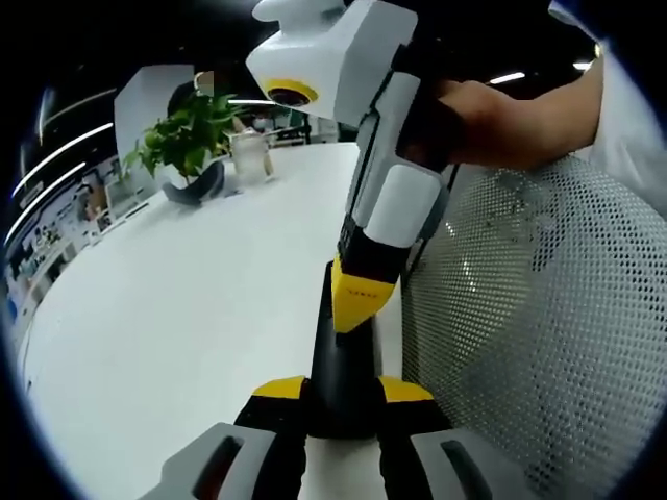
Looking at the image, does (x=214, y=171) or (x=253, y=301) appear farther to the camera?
(x=214, y=171)

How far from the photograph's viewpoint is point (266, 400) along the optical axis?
0.07m

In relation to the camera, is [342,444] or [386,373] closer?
[342,444]

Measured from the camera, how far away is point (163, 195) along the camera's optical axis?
63.9 cm

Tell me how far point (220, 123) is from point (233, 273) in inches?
19.02

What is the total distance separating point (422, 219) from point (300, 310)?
133mm

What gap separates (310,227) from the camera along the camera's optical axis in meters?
0.29

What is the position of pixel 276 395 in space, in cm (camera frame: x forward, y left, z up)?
(8.0, 2.9, -5.5)

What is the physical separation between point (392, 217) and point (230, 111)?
632mm

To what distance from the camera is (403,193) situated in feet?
0.23

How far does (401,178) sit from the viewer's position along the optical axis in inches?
2.63

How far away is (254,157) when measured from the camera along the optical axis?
468 millimetres

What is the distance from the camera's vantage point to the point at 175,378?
0.12 m

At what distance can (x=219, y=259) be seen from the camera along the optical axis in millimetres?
244

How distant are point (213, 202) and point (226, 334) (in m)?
0.40

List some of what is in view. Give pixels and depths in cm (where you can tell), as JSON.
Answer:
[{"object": "potted green plant", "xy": [188, 146], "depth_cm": 39.5}, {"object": "glass jar", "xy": [250, 156]}, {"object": "black remote control", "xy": [344, 359], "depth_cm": 11.7}, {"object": "white table", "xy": [188, 313], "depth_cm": 17.4}]

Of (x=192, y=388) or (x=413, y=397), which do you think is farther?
(x=192, y=388)

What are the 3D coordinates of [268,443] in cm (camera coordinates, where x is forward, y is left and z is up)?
(4.8, 2.3, -5.4)
